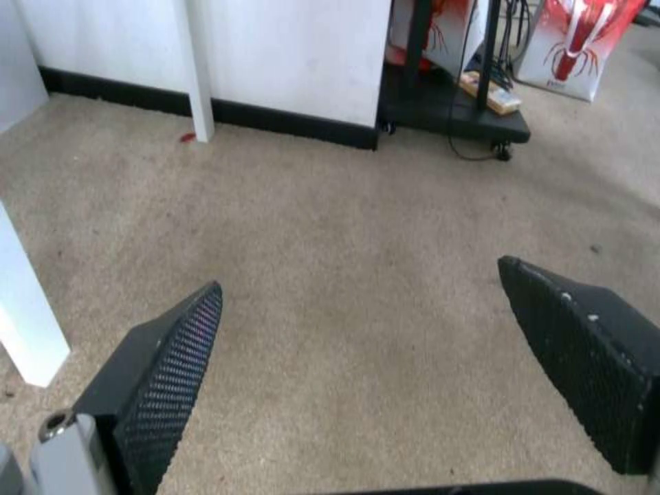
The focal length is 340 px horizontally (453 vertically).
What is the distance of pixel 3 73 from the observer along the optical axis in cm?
76.6

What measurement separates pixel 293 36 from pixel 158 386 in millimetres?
795

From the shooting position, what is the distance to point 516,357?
548mm

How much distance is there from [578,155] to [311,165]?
823 millimetres

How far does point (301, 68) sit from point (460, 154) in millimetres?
467

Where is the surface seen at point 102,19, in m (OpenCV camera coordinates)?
(-0.554, -0.430, 0.799)

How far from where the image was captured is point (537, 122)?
1.113 m

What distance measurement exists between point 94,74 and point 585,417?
3.668 ft

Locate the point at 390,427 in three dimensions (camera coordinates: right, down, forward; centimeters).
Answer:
(8.2, 17.7, 45.4)

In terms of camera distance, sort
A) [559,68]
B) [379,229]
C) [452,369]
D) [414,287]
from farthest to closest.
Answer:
[559,68] → [379,229] → [414,287] → [452,369]

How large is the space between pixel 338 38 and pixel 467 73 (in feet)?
1.581

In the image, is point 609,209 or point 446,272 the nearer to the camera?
point 446,272

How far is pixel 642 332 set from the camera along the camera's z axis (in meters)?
0.073

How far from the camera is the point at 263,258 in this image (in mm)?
618

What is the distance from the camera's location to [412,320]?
57.0 centimetres

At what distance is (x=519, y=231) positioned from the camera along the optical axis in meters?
0.748

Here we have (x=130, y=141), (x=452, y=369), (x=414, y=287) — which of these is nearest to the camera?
(x=452, y=369)

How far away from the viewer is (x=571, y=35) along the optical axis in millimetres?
1168

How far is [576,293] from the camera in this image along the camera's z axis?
0.282 ft

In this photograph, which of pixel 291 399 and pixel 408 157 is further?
pixel 408 157

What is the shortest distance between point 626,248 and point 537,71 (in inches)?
29.43

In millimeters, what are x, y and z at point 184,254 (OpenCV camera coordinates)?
(-265, -1, 606)

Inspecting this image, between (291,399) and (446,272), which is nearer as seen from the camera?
(291,399)
